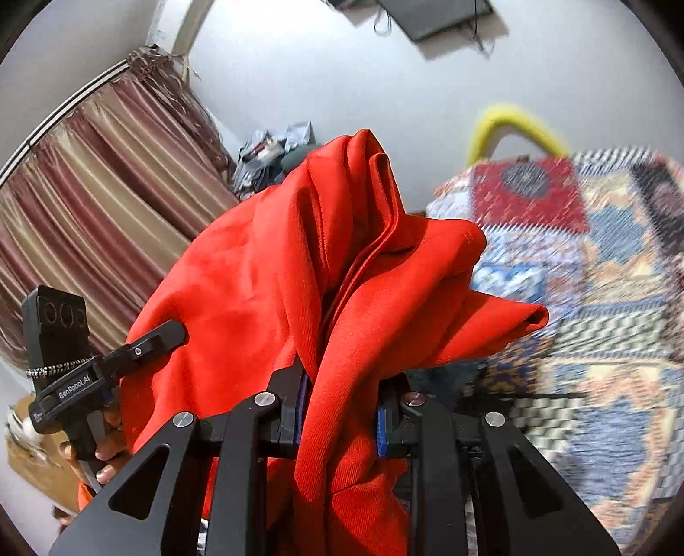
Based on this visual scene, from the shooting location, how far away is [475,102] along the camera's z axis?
0.850 m

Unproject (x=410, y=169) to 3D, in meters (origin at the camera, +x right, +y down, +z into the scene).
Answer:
(0.372, -0.588, 1.337)

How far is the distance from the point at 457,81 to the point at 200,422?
126.1 centimetres

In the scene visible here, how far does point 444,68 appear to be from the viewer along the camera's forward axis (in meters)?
0.791

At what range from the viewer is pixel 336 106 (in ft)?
3.956

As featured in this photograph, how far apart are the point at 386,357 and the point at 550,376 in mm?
282

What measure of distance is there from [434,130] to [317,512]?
53.21 inches

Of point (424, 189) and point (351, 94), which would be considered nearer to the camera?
point (351, 94)

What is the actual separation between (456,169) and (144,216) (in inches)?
68.59

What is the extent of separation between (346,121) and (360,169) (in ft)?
4.582

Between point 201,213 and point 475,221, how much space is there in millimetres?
1533

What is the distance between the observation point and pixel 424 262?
91 mm

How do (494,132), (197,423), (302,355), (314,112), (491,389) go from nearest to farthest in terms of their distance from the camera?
(197,423) → (302,355) → (491,389) → (494,132) → (314,112)

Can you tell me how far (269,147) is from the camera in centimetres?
135.4

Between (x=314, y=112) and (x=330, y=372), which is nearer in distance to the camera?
(x=330, y=372)

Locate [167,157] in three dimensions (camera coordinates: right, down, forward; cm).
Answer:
(-108.6, -76.2, 129.0)

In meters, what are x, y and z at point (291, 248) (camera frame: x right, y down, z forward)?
(-0.018, -0.011, 0.095)

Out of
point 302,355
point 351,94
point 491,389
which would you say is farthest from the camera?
point 351,94

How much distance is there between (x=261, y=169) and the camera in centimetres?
135.4

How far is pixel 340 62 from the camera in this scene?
3.177ft

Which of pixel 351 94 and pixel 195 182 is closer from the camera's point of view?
pixel 351 94

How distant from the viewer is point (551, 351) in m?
0.245

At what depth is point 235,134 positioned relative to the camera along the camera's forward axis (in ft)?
5.530
